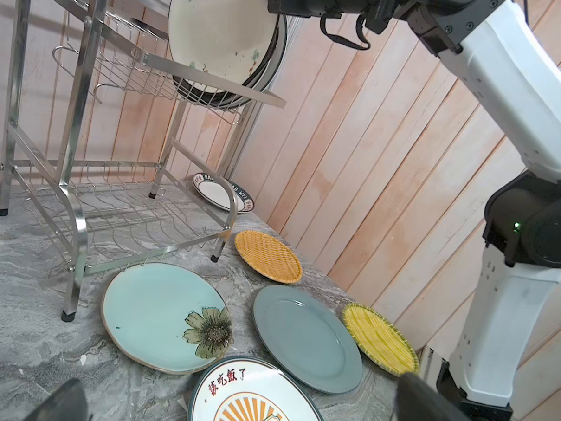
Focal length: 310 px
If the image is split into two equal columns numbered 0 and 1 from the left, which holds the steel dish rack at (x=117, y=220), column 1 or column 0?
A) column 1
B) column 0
B
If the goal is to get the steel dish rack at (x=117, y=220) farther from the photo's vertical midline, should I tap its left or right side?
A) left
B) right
B
